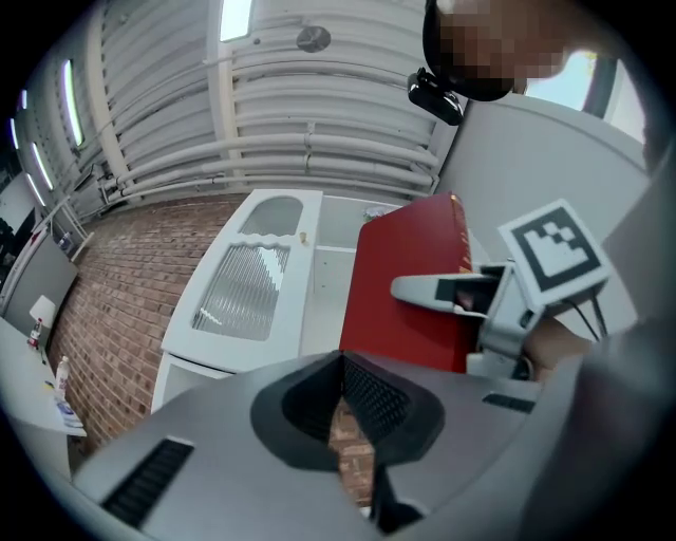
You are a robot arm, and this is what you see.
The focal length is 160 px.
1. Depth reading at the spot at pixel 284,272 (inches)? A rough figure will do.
Around 14 inches.
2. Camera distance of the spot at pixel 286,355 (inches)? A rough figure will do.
Around 10 inches.
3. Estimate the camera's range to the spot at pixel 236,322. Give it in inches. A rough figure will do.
Around 11 inches.
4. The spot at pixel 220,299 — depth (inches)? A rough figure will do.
Around 12 inches.
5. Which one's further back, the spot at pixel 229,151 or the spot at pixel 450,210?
The spot at pixel 229,151.
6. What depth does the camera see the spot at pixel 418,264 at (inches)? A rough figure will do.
Around 7 inches.
